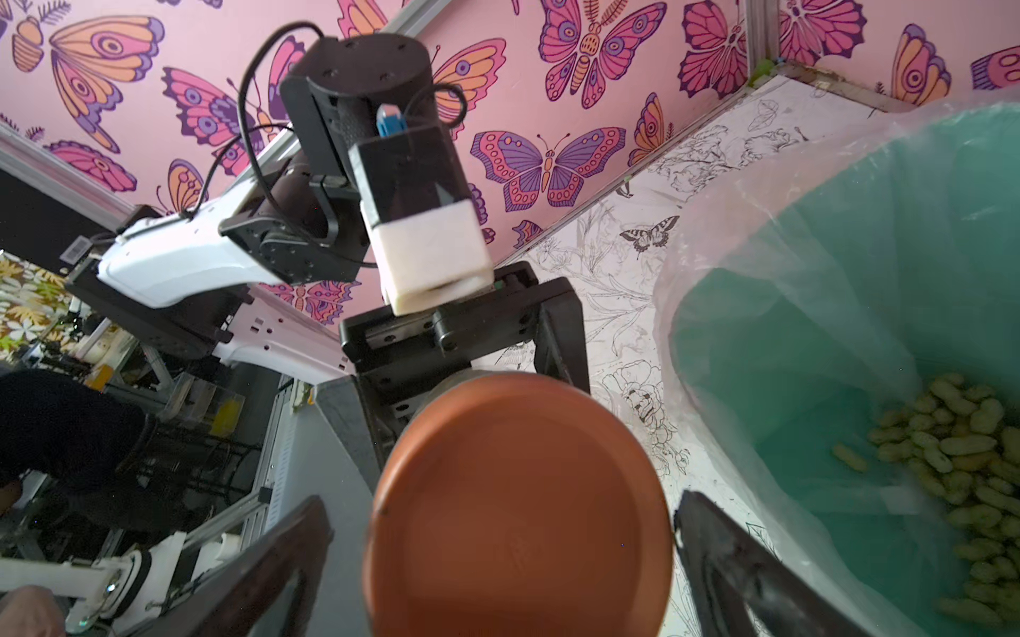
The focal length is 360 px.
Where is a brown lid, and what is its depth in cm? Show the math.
Location: (518, 532)
Endpoints: (374, 505), (665, 505)
Apparent span = 665 - 374 = 291 px
Actual span ~ 7.4 cm
Depth = focal length * actual span / apparent span = 360 * 7.4 / 291 = 9.2 cm
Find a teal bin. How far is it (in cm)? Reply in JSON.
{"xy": [866, 293], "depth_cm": 22.5}
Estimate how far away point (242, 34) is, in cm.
48.7
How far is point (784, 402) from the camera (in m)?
0.332
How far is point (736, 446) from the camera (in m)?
0.161
